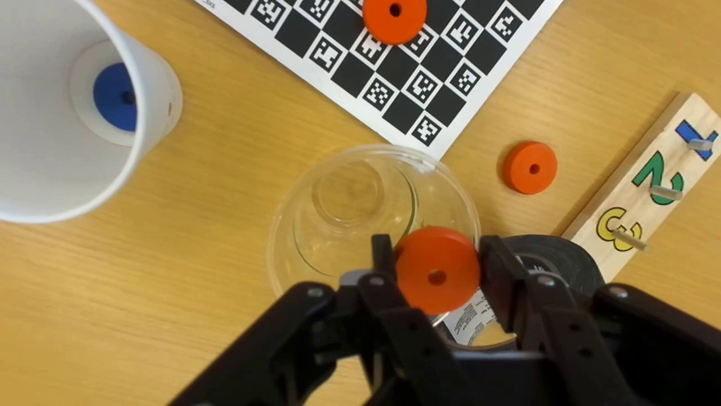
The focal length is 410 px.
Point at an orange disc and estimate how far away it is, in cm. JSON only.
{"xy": [394, 17], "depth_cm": 23.9}
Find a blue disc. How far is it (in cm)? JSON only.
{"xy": [114, 95], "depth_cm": 23.1}
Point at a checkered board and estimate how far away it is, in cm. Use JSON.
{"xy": [414, 88], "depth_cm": 26.3}
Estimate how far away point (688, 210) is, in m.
0.327
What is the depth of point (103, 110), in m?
0.233
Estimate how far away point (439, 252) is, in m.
0.170
